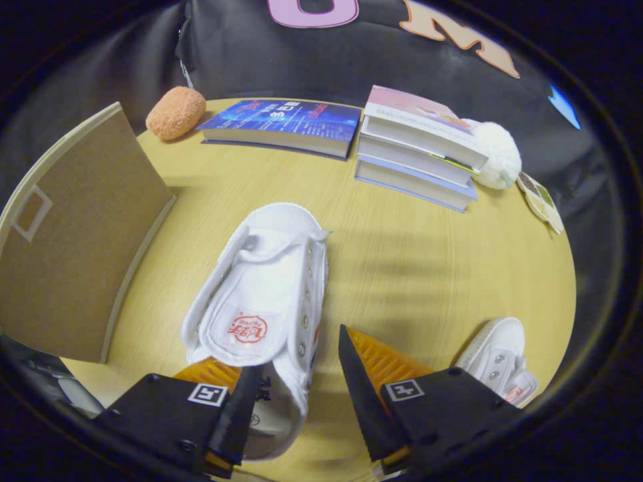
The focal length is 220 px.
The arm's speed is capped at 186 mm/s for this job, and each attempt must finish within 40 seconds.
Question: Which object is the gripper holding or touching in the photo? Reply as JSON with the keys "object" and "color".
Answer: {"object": "shoe", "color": "white"}

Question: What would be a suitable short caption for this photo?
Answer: Robot gripper tidying a cluttered table

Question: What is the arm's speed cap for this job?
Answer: 186 mm/s

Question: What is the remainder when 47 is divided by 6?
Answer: The remainder is 5, because 6 times 7 is 42 and 47 minus 42 is 5.

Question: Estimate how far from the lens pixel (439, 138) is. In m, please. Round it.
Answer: approx. 0.20 m

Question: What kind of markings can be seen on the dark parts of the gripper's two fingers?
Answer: Each finger has a small square black-and-white marker on it.

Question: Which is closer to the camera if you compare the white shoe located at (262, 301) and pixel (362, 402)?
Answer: pixel (362, 402)

